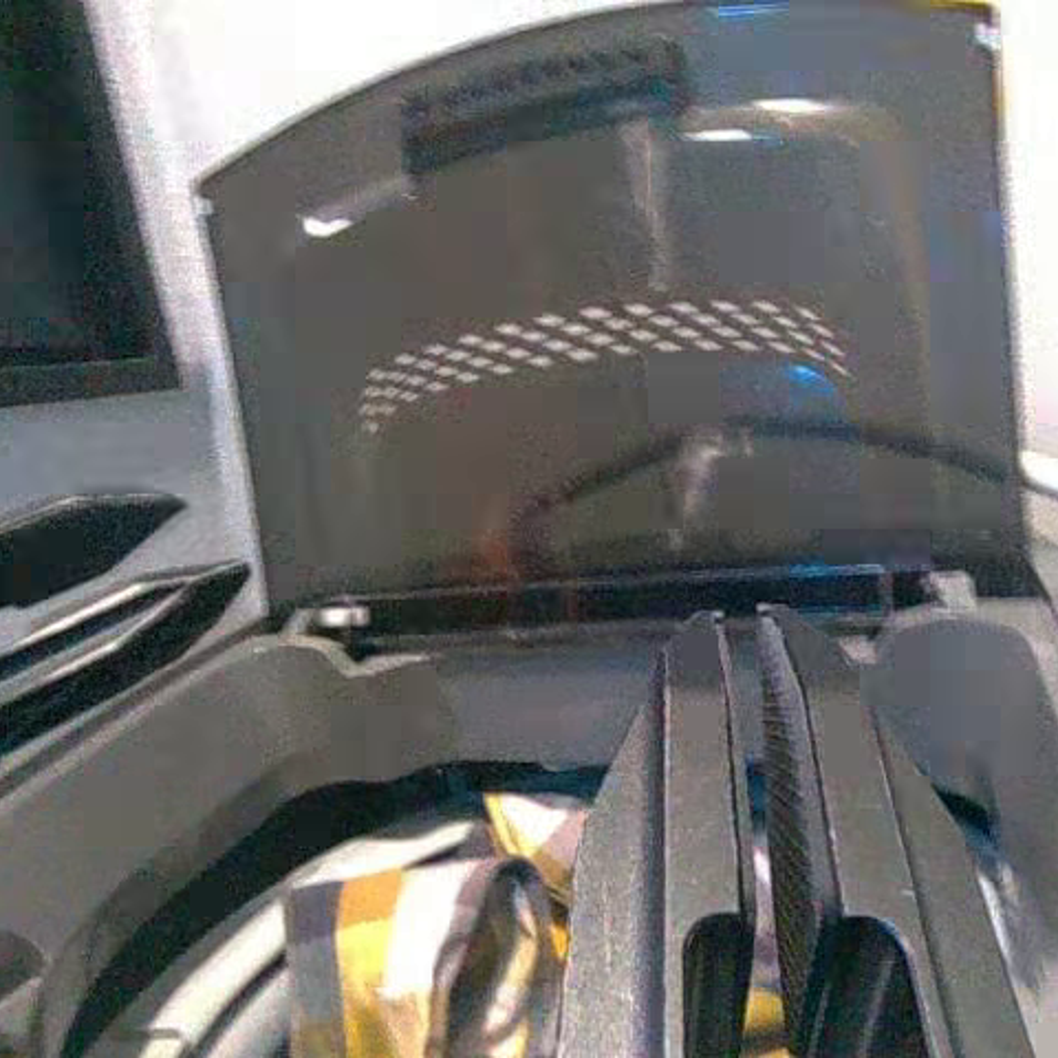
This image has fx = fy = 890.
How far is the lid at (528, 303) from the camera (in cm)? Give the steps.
Actual size: about 40.5 cm
Edge pixels: (227, 323), (1004, 272)
Size in pixels = sqrt((1004 - 227)^2 + (323 - 272)^2) = 779 px
Depth = focal length * actual size / size in pixels = 890 * 40.5 / 779 = 46.3 cm
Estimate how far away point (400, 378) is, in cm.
48.3
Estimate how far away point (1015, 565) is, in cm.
41.0
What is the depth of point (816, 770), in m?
0.08
